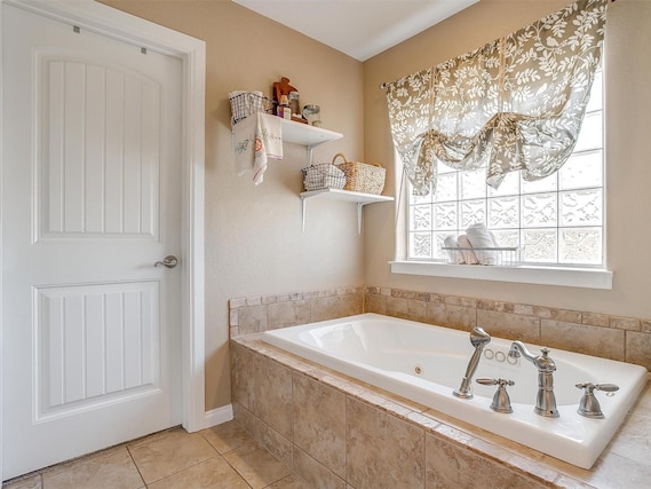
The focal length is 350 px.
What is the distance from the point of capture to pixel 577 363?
1.61 meters

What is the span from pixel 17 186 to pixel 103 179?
33cm

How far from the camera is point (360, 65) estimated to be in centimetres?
285

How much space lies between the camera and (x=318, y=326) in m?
2.22

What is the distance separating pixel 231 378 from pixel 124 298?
76 cm

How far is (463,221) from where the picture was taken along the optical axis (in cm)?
236

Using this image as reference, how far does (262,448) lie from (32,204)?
5.21 ft

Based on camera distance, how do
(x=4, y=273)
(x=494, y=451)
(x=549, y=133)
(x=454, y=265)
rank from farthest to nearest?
(x=454, y=265) → (x=549, y=133) → (x=4, y=273) → (x=494, y=451)

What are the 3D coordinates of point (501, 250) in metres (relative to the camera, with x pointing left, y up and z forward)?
(-0.97, -0.03, 1.97)

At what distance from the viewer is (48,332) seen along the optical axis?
1615mm

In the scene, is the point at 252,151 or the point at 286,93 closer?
the point at 252,151

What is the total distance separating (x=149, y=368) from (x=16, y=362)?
56cm

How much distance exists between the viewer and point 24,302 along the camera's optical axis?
1.56 metres

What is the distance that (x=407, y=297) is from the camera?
2531mm

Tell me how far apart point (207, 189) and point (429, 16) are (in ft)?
5.85

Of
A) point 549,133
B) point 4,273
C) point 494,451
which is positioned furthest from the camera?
point 549,133

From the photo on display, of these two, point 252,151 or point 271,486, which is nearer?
point 271,486

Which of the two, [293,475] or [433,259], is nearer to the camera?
[293,475]

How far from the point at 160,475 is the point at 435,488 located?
3.99 ft

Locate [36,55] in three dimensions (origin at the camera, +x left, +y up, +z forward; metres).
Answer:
(1.30, 0.85, 1.56)

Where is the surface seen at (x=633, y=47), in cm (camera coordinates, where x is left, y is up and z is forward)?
(-140, 90, 165)

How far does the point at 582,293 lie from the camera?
5.89 feet

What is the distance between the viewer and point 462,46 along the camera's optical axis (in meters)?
2.23
